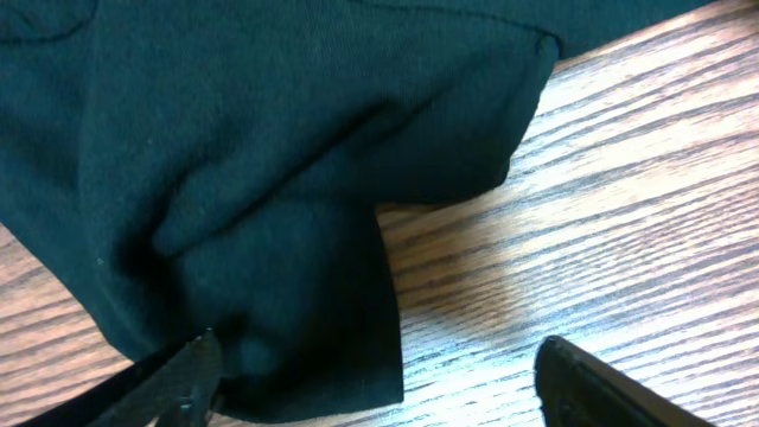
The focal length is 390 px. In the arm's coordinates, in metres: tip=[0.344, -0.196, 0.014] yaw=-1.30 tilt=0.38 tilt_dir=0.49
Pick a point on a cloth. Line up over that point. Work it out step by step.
Cloth: at (217, 123)
Going straight down, the gripper lands at: (383, 322)
Offset right in the picture ≈ -0.038 m
Offset up in the picture ≈ 0.055 m
Picture right, in the arm's axes = (cos(yaw), sin(yaw)) = (cos(-1.30), sin(-1.30)) = (0.267, -0.964)
Picture up, in the arm's axes = (-sin(yaw), cos(yaw)) = (0.964, 0.267)
Move = offset right · picture right + offset up · picture up = -0.038 · (0.267, -0.964) + 0.055 · (0.964, 0.267) = (0.043, 0.051) m
Target = tip + move = (0.344, -0.196) + (0.043, 0.051) = (0.387, -0.145) m
Distance to move = √(0.043² + 0.051²) = 0.067 m
Lined up to begin with (within 0.02 m)? 0.067 ≥ 0.02, so no
